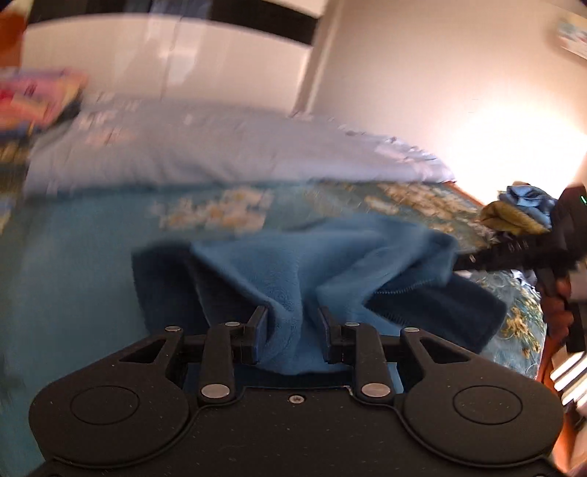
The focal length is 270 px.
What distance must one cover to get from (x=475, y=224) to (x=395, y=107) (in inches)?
86.31

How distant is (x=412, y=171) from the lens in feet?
2.91

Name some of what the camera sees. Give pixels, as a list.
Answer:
- blue fleece garment [330, 264]

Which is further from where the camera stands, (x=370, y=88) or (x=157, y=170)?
(x=370, y=88)

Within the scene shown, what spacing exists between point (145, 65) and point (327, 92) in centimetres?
251.9

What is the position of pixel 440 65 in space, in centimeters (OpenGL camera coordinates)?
(131.7, 167.4, -188.5)

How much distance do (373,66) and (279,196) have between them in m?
2.88

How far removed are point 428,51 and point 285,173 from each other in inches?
99.88

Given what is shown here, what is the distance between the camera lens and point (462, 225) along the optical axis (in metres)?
0.69

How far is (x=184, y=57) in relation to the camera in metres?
1.32

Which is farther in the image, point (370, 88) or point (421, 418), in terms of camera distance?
point (370, 88)

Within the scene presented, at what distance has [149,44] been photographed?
3.708 feet

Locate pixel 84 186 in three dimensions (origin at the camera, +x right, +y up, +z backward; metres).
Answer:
(-0.352, 0.097, -0.344)

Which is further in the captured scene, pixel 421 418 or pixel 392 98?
pixel 392 98

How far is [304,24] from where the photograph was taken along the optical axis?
1553 millimetres

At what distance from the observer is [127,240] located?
309mm

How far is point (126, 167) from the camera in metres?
0.38

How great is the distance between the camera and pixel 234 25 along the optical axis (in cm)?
133.6
